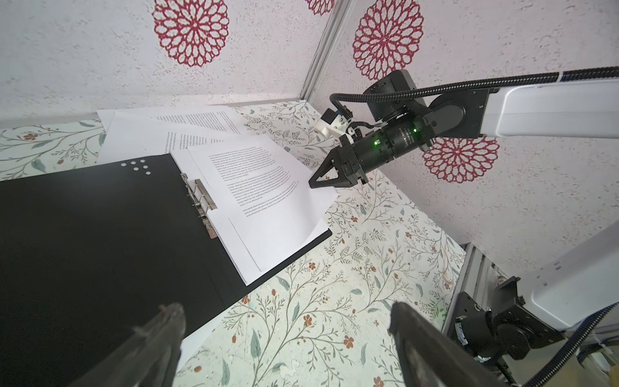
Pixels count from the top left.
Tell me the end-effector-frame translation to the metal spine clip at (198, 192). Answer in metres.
0.171 to the left / 0.098 down / 0.307 forward
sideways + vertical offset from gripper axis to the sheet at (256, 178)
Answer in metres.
0.073 to the left / 0.106 down
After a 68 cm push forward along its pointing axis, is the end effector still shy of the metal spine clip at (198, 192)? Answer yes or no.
No.
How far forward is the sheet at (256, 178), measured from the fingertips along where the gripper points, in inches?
15.3
